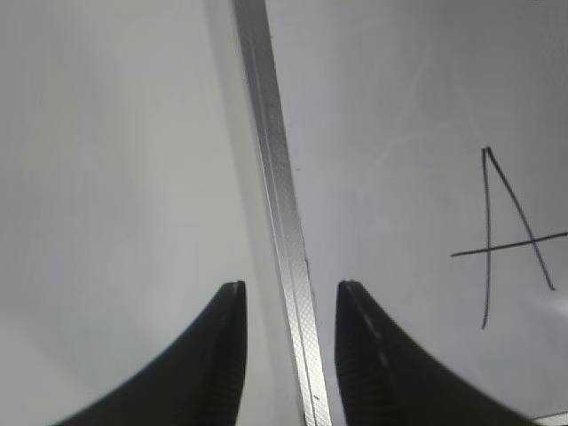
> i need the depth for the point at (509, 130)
26.4 centimetres
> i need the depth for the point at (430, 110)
25.8 centimetres
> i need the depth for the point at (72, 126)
25.0 centimetres
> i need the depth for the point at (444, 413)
6.4 centimetres
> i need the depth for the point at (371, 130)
25.9 centimetres
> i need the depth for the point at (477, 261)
28.3 centimetres
